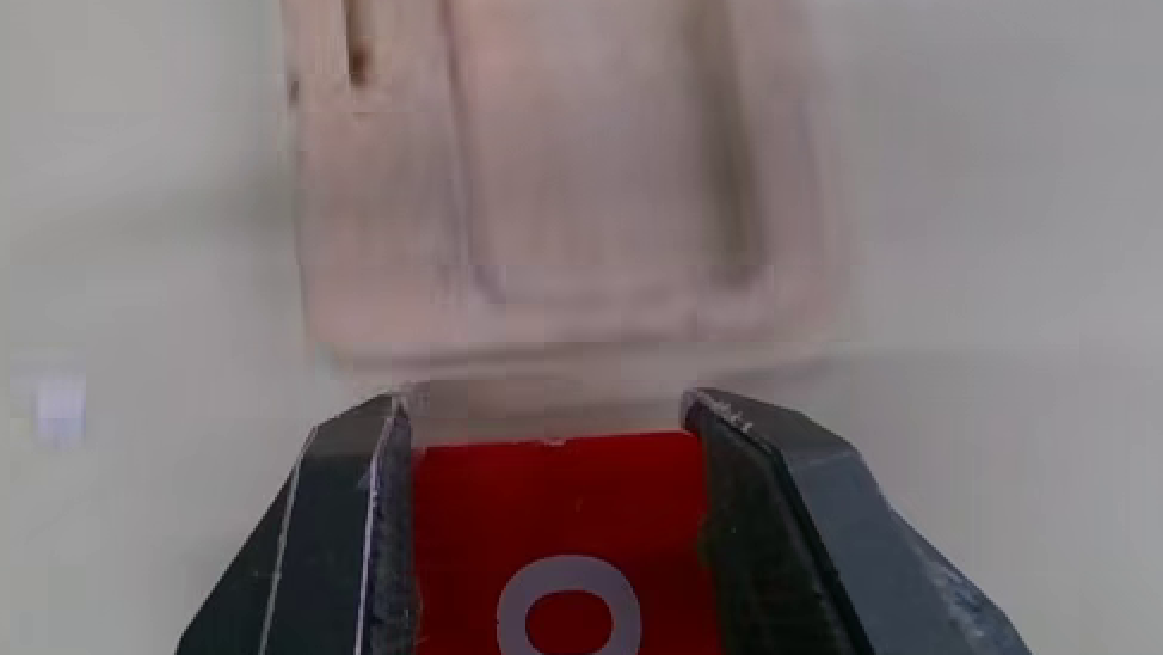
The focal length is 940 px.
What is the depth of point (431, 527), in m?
0.094
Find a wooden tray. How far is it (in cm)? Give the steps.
Location: (545, 44)
Edges: (290, 82), (803, 82)
Span in the image = 803 - 290 = 513 px
Physical span ≈ 6.5 cm
Distance = focal length * physical span / span in the image = 940 * 6.5 / 513 = 11.9 cm
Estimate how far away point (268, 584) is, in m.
0.068
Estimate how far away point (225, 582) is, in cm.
6.8
